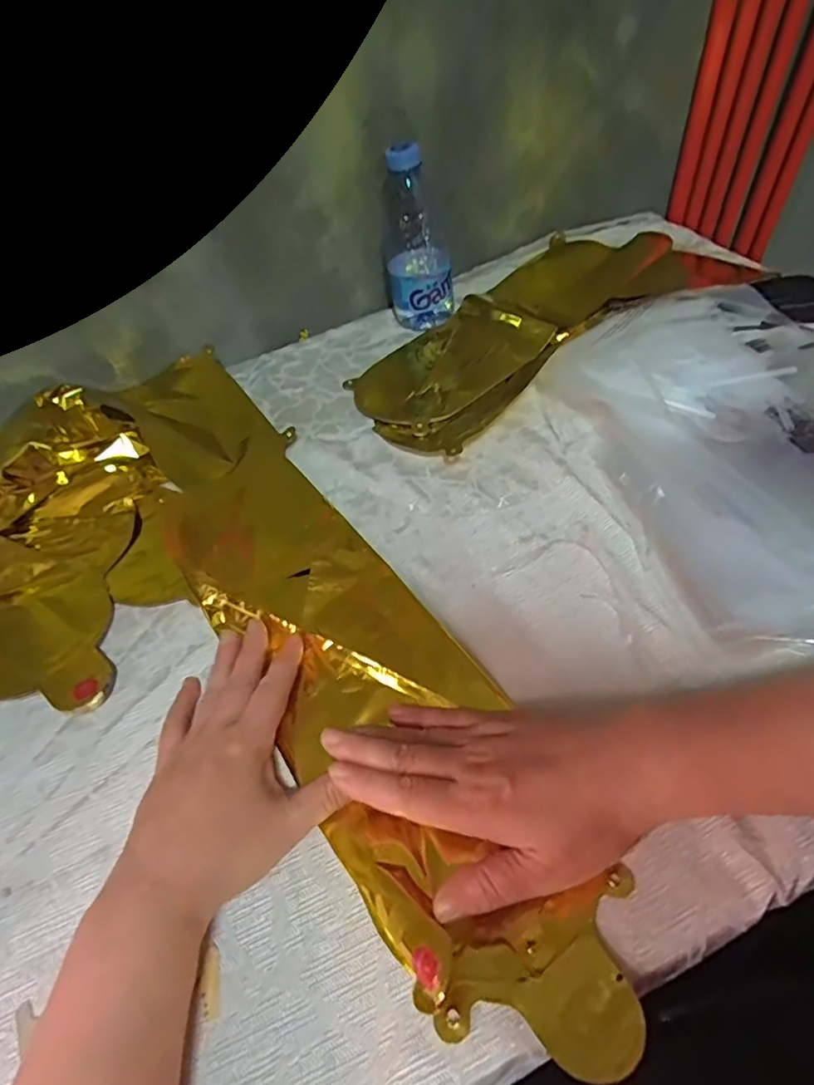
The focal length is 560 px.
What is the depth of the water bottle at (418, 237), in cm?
56.3
